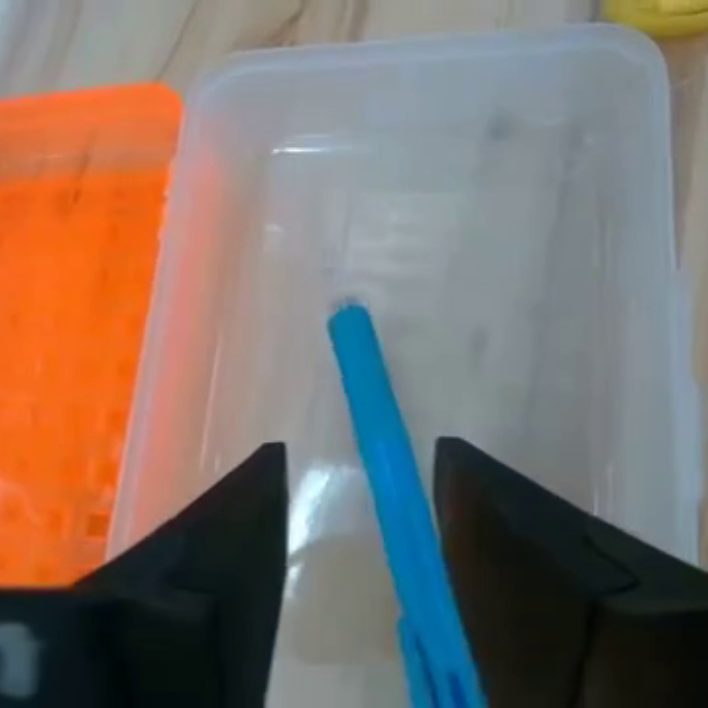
What's the offset between my fingertips and the blue pen at pixel (443, 677), per axis of my own frame?
A) 0.02 m right / 0.07 m up / 0.02 m forward
B) 0.02 m right / 0.07 m down / 0.02 m forward
C) 0.02 m left / 0.07 m up / 0.02 m forward
D) 0.02 m left / 0.07 m down / 0.02 m forward
B
